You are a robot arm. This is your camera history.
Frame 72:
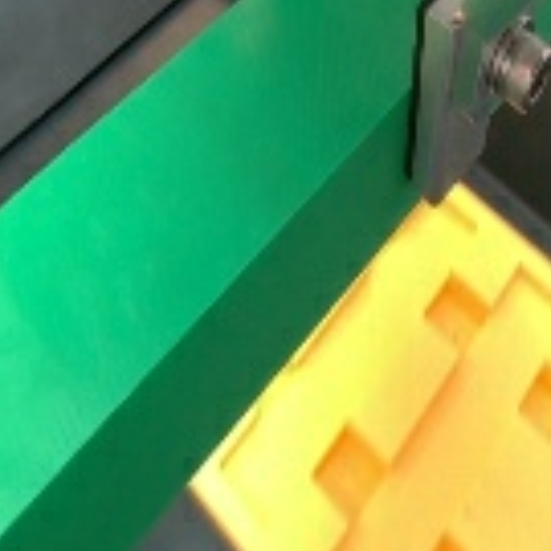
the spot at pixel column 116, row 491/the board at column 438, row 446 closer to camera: spot at pixel column 116, row 491
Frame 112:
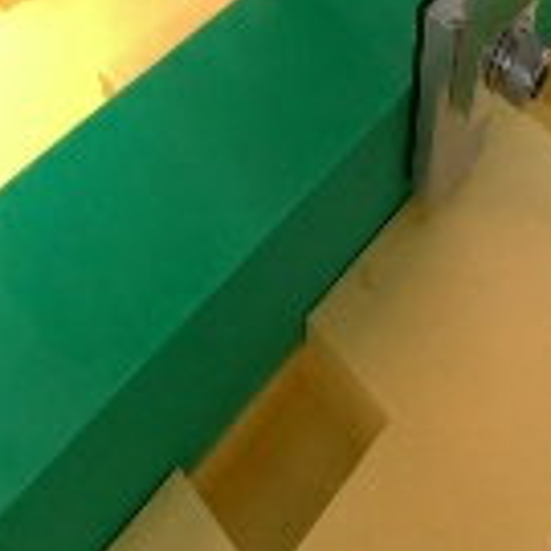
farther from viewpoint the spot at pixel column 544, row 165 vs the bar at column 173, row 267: spot at pixel column 544, row 165
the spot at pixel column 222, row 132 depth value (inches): 4.5
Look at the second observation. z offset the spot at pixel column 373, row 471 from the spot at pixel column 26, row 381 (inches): 0.8
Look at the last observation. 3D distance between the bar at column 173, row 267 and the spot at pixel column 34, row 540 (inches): 1.4
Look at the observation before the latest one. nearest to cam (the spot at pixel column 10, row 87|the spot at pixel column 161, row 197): spot at pixel column 161, row 197
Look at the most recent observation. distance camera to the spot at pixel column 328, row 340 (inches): 5.0
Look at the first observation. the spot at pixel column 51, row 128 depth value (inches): 21.6
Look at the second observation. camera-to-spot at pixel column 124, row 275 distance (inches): 4.0
